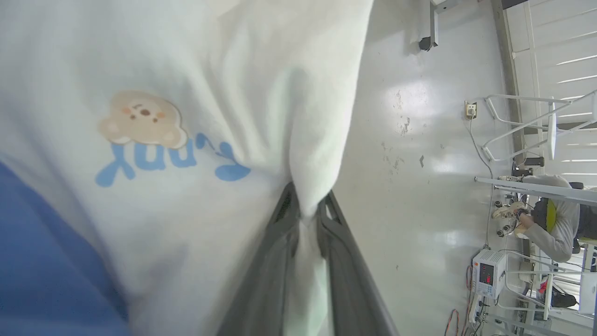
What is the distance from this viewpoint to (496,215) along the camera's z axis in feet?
7.541

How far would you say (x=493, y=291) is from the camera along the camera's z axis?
5.601 feet

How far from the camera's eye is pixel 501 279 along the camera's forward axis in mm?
1767

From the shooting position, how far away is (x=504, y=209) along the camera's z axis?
89.54 inches
